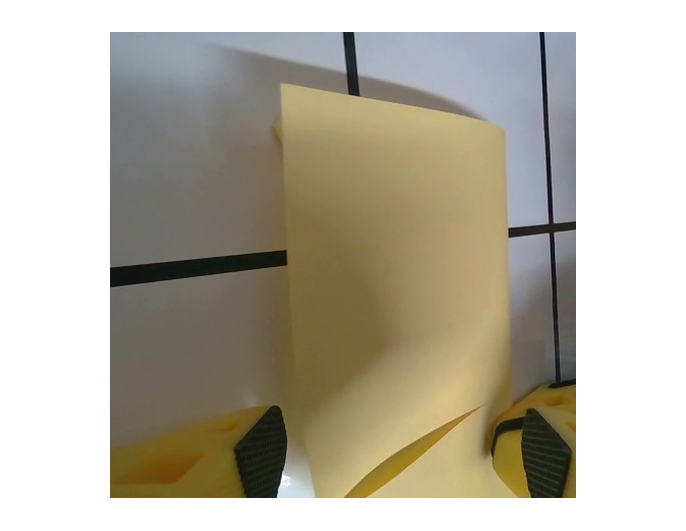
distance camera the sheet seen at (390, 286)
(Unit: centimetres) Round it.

12

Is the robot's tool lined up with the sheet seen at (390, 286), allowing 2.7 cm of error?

Yes.

